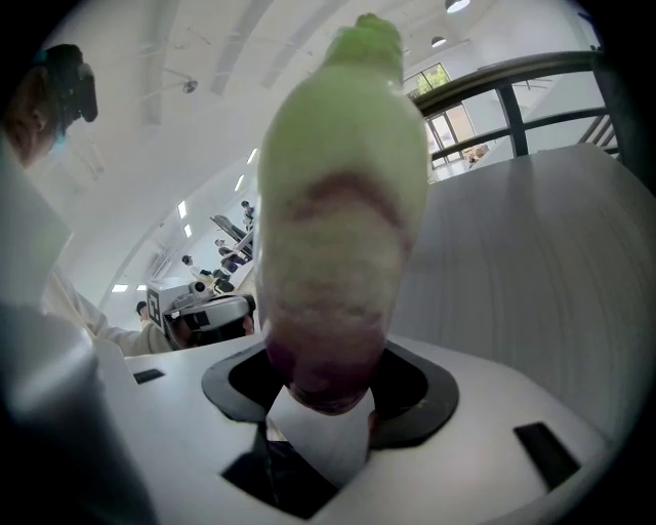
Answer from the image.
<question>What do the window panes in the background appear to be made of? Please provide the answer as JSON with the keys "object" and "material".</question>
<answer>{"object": "window panes", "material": "glass"}</answer>
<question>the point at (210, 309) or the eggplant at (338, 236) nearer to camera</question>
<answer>the eggplant at (338, 236)</answer>
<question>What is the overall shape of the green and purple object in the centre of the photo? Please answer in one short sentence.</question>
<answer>The object is elongated and rounded, with a narrower top.</answer>
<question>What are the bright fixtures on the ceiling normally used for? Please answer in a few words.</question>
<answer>Illuminating the room.</answer>
